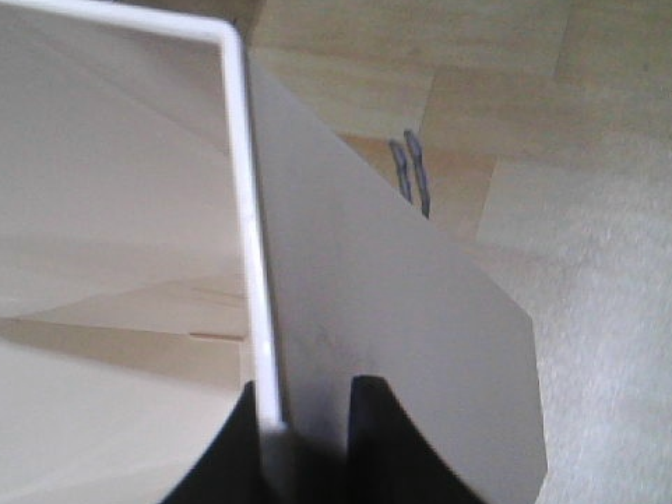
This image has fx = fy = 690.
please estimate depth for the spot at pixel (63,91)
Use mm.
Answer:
114mm.
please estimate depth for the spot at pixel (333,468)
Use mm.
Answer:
104mm.
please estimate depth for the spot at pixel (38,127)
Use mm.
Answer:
128mm.
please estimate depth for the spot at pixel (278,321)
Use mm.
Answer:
94mm.
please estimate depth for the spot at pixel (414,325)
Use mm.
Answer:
161mm.
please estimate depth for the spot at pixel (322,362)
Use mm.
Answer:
108mm.
